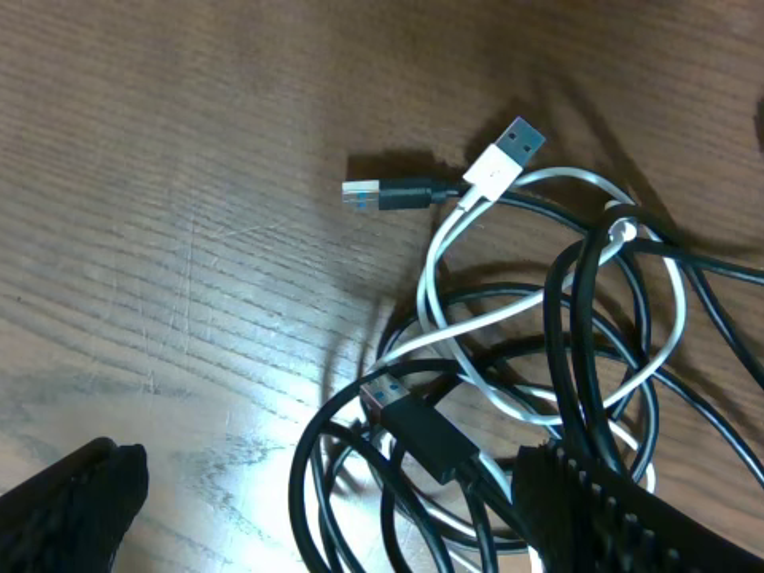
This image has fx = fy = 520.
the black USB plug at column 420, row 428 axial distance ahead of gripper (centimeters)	4.5
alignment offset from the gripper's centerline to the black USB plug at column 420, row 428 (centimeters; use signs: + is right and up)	[2.6, -3.0]
